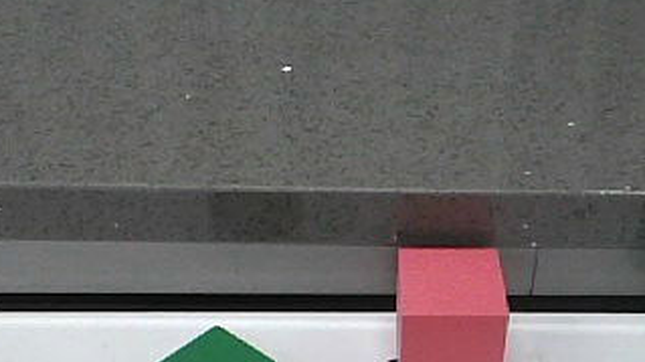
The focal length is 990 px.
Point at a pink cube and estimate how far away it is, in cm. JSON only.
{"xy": [451, 298], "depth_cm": 54.7}
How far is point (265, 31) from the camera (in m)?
0.738
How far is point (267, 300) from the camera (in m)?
0.634
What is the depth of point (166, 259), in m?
0.610
